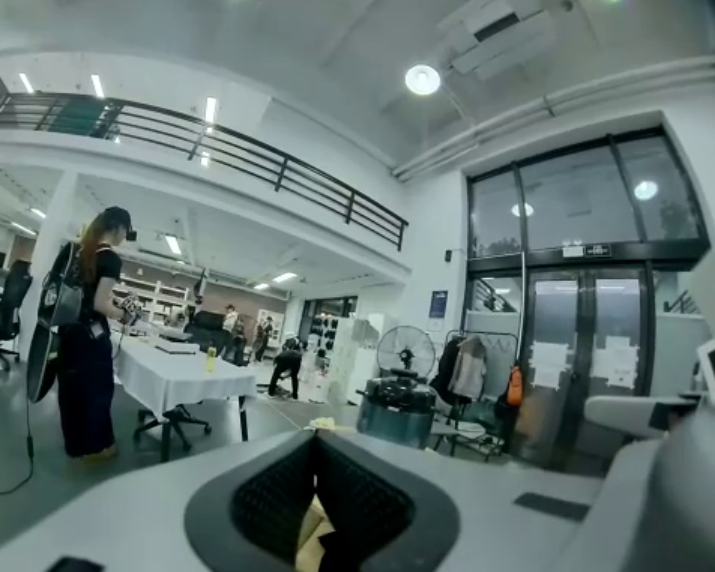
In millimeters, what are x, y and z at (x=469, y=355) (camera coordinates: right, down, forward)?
(1519, 875, 2878)

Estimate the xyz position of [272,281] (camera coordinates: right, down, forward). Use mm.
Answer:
(-1953, -138, 5037)

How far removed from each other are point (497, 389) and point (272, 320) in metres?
4.840

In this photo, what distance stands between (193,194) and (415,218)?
12.877 ft

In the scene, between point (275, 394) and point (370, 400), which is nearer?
point (370, 400)

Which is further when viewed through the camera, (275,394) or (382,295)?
(382,295)

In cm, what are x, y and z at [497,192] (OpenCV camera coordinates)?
(248.7, -166.8, 376.8)

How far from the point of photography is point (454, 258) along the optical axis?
3728 mm

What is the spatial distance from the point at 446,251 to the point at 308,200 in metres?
2.370

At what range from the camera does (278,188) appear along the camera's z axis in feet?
10.172

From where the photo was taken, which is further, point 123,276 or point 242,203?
point 123,276

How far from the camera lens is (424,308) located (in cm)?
388.9

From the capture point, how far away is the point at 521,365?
2.702m

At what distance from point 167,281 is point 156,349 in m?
4.756

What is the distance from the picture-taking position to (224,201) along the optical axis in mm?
2471

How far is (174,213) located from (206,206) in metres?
1.317

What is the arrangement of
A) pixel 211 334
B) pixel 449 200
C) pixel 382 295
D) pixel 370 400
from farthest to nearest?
pixel 382 295 → pixel 449 200 → pixel 211 334 → pixel 370 400

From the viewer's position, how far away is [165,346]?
118.0cm

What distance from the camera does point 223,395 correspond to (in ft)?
3.255

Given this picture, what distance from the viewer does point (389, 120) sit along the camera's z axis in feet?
14.762

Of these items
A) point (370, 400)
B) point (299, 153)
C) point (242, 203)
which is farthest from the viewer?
point (299, 153)

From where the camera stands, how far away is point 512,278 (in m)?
3.214

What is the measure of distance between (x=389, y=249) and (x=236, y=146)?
2908mm
